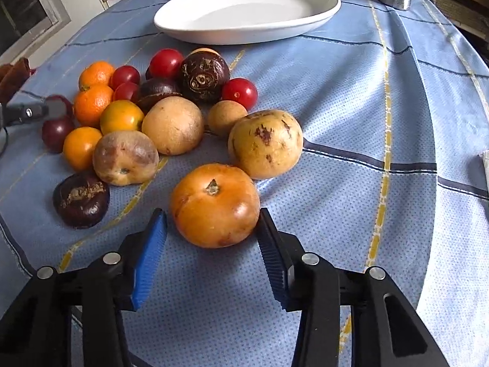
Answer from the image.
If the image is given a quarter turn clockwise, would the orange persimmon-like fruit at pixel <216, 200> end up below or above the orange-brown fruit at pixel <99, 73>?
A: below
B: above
A
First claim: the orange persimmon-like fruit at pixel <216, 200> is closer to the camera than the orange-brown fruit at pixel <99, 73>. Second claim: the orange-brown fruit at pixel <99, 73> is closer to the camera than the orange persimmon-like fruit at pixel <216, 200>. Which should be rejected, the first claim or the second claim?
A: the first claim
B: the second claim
B
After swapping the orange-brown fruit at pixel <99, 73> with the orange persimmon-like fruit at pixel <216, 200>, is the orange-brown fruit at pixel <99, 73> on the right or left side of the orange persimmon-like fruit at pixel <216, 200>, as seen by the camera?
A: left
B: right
B
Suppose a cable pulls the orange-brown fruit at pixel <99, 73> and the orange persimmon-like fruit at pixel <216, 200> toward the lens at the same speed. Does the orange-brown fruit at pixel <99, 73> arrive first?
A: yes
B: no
B
